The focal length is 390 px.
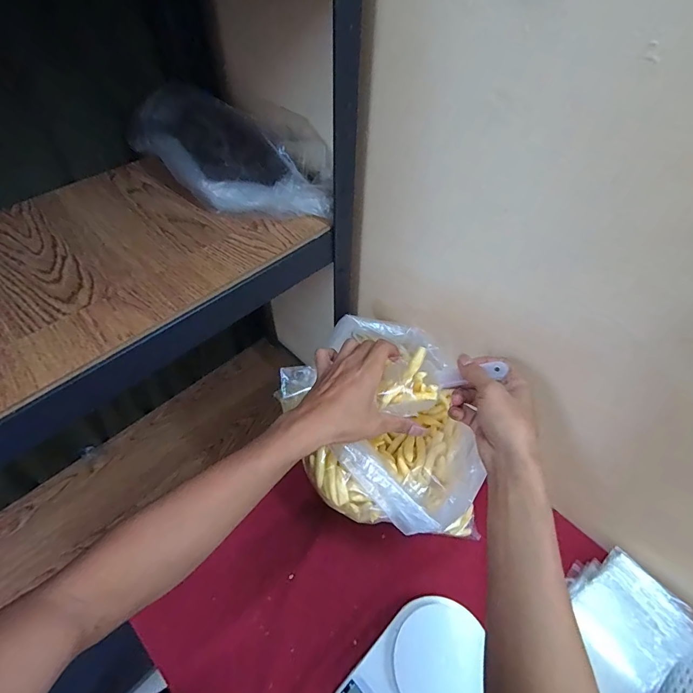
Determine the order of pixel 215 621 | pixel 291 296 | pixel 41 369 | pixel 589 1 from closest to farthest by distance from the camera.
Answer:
1. pixel 589 1
2. pixel 41 369
3. pixel 215 621
4. pixel 291 296

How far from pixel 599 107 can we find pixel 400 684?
1.912ft

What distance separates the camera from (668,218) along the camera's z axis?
0.921 feet

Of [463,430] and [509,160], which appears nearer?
[509,160]

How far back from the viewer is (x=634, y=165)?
27.8cm

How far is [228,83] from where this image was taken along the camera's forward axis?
0.590 m

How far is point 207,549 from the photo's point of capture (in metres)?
0.350

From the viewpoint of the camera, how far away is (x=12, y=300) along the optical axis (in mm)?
397

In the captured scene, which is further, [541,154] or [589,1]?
[541,154]

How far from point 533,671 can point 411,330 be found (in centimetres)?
38.6

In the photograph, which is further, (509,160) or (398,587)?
(398,587)

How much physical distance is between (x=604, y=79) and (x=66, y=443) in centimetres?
95.7

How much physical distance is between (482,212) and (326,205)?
0.183 m

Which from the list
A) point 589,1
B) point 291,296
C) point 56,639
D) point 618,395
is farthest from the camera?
point 291,296

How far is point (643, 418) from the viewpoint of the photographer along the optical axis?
0.392m

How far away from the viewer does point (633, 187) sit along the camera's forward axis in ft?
0.937

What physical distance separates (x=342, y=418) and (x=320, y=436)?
1.05 inches

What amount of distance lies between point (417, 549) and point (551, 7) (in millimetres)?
575

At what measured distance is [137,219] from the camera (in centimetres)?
49.4

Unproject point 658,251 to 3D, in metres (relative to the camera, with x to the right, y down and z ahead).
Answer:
(0.236, -0.072, 0.297)

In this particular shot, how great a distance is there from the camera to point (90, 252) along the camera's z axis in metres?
0.456

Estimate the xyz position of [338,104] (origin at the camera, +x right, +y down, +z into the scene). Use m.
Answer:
(-0.008, -0.233, 0.378)

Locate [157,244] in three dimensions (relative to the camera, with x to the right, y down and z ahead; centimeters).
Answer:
(-22.4, -12.0, 46.4)
